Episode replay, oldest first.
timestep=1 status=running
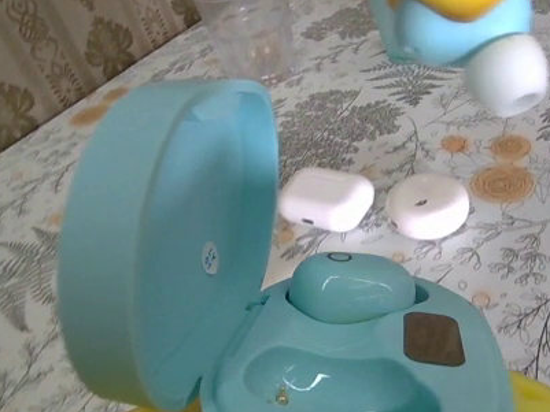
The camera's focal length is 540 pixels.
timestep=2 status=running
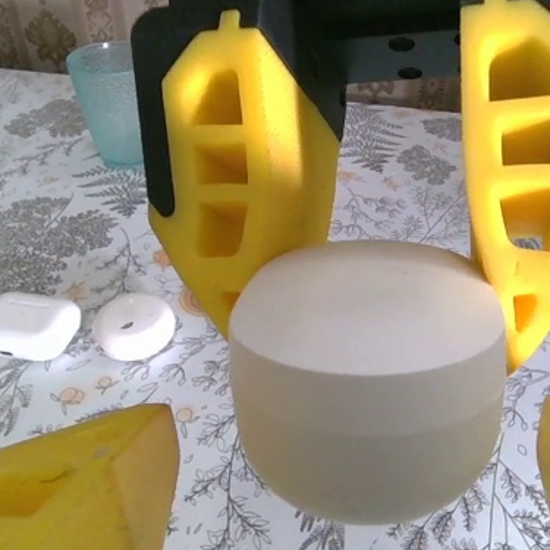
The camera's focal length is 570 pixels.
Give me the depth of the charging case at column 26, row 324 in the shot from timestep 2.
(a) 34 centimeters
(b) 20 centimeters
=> a
